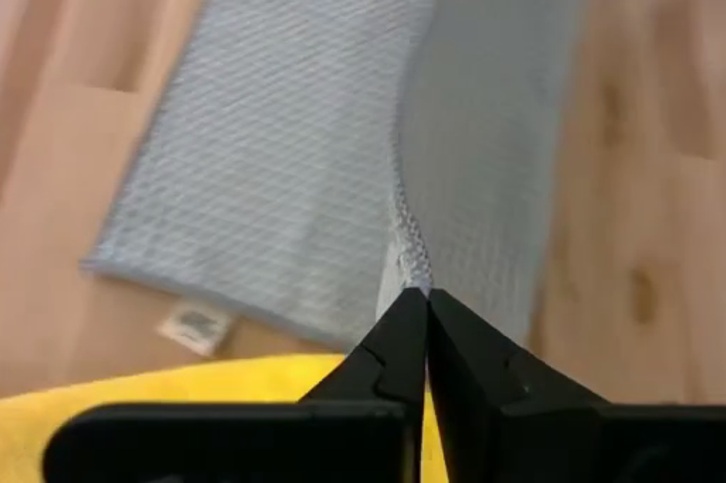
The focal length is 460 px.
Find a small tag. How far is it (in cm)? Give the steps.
Pixel: (197, 325)
Edges: (173, 312), (223, 338)
Size in pixels = √((223 - 173)² + (338 - 312)²) = 56 px
Real size ≈ 2.4 cm
Depth = focal length × real size / size in pixels = 460 × 2.4 / 56 = 19.7 cm
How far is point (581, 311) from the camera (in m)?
0.24
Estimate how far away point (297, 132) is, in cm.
22.5
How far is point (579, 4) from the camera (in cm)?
28.8
